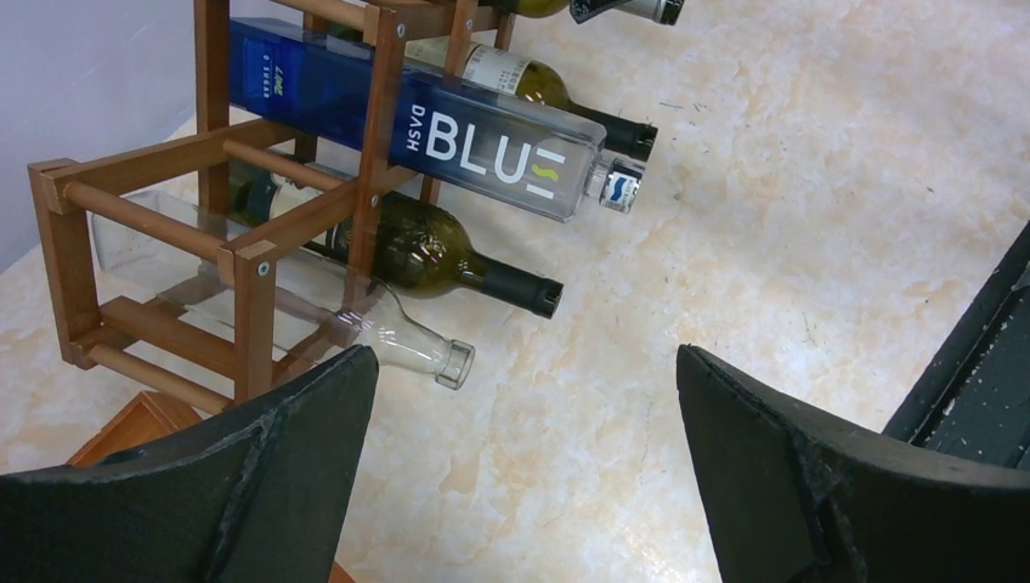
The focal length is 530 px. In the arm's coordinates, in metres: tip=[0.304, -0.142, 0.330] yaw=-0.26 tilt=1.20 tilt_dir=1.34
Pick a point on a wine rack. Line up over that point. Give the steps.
Wine rack: pixel (254, 304)
Going straight down, the gripper lands at: (551, 432)
Offset right in the picture ≈ -0.141 m
Offset up in the picture ≈ 0.047 m
Picture right, in the arm's axes = (cos(yaw), sin(yaw)) = (cos(-0.26), sin(-0.26)) = (0.966, -0.257)
Picture up, in the arm's axes = (-sin(yaw), cos(yaw)) = (0.257, 0.966)
Move = offset right * picture right + offset up * picture up = -0.141 * (0.966, -0.257) + 0.047 * (0.257, 0.966) = (-0.124, 0.082) m
Target = tip + move = (0.304, -0.142) + (-0.124, 0.082) = (0.180, -0.060) m
Distance to move = sqrt((-0.124)^2 + 0.082^2) = 0.149 m
Lined up before the move (within 0.02 m)? 0.149 >= 0.02, so no
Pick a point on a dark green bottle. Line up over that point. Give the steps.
Dark green bottle: pixel (451, 260)
Going straight down, the gripper lands at: (551, 432)
Offset right in the picture ≈ -0.071 m
Offset up in the picture ≈ 0.120 m
Picture right, in the arm's axes = (cos(yaw), sin(yaw)) = (cos(-0.26), sin(-0.26)) = (0.966, -0.257)
Picture up, in the arm's axes = (-sin(yaw), cos(yaw)) = (0.257, 0.966)
Move = offset right * picture right + offset up * picture up = -0.071 * (0.966, -0.257) + 0.120 * (0.257, 0.966) = (-0.038, 0.134) m
Target = tip + move = (0.304, -0.142) + (-0.038, 0.134) = (0.266, -0.008) m
Distance to move = sqrt((-0.038)^2 + 0.134^2) = 0.139 m
Lined up before the move (within 0.02 m)? 0.139 >= 0.02, so no
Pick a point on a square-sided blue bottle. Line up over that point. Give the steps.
Square-sided blue bottle: pixel (486, 139)
Going straight down, the gripper lands at: (551, 432)
Offset right in the picture ≈ -0.036 m
Offset up in the picture ≈ 0.173 m
Picture right, in the arm's axes = (cos(yaw), sin(yaw)) = (cos(-0.26), sin(-0.26)) = (0.966, -0.257)
Picture up, in the arm's axes = (-sin(yaw), cos(yaw)) = (0.257, 0.966)
Move = offset right * picture right + offset up * picture up = -0.036 * (0.966, -0.257) + 0.173 * (0.257, 0.966) = (0.010, 0.176) m
Target = tip + move = (0.304, -0.142) + (0.010, 0.176) = (0.314, 0.034) m
Distance to move = sqrt(0.010^2 + 0.176^2) = 0.176 m
Lined up before the move (within 0.02 m)? 0.176 >= 0.02, so no
